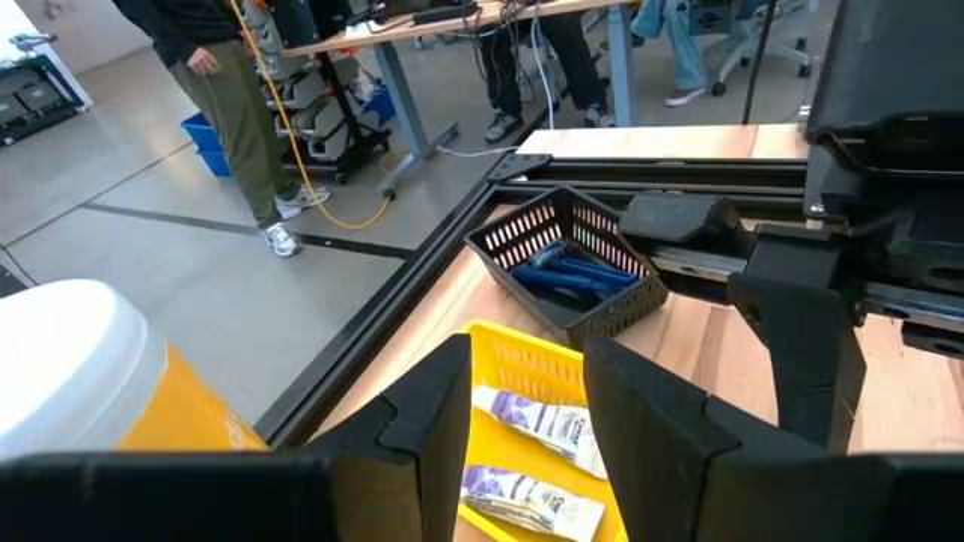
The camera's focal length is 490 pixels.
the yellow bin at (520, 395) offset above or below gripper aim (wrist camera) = down by 13.0 centimetres
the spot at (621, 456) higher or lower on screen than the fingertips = lower
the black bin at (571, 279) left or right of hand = right
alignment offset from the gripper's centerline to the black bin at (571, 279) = right by 6.0 centimetres / down by 8.6 centimetres
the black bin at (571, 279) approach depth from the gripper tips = 28.4 centimetres
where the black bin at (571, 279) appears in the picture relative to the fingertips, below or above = above
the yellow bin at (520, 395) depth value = 32.4 centimetres
